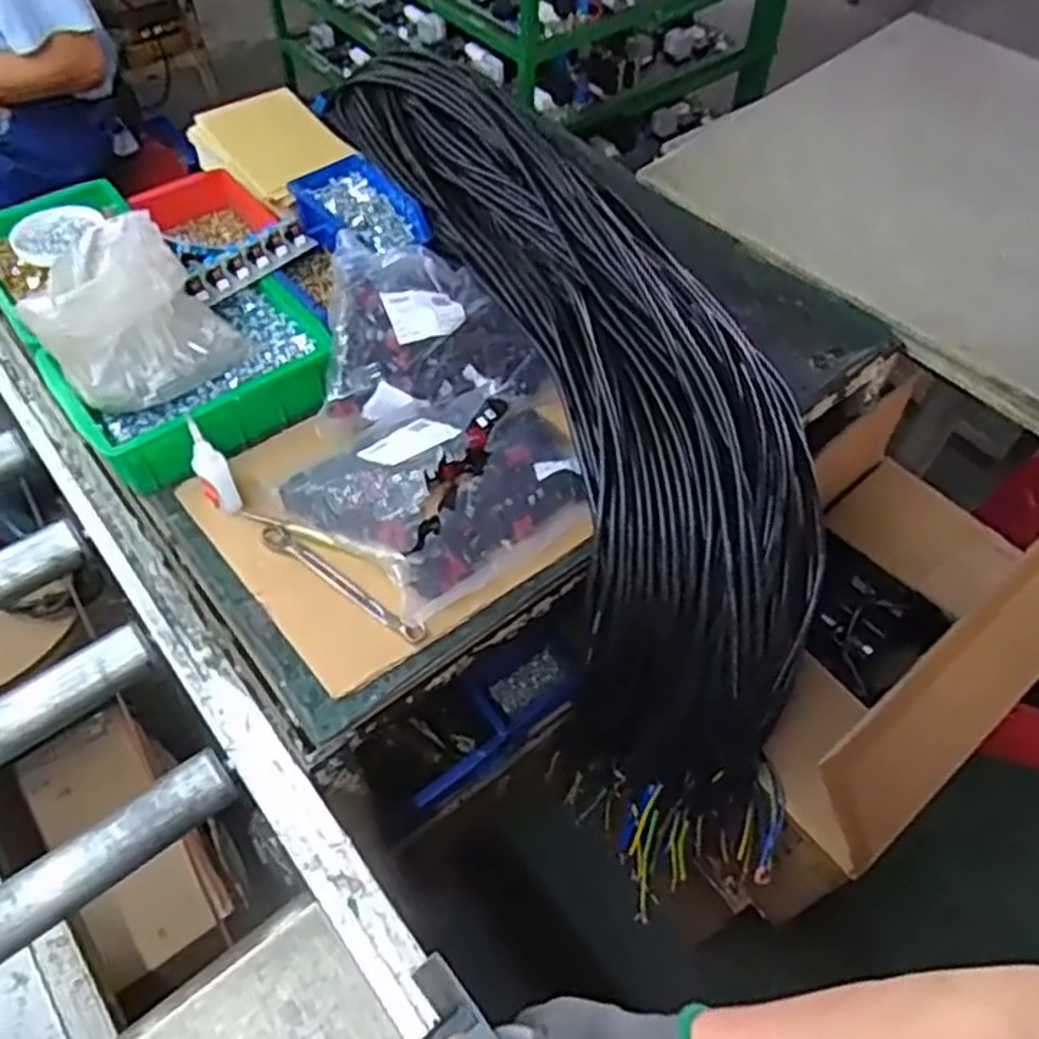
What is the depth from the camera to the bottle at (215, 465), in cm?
74.9
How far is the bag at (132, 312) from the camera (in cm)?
79.2
